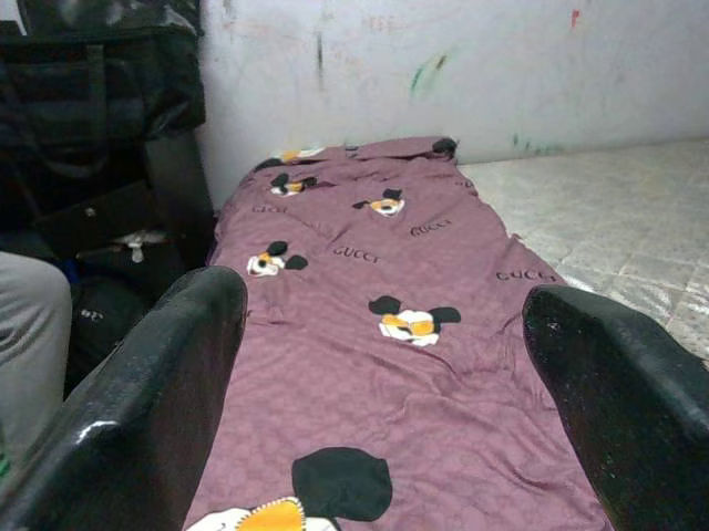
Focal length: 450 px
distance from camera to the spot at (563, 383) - 0.085 metres
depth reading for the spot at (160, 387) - 0.061 metres
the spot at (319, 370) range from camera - 0.621 metres
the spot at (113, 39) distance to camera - 0.888 metres
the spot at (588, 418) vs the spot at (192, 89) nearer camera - the spot at (588, 418)
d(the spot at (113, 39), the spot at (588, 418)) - 1.066 metres
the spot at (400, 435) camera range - 0.509 metres
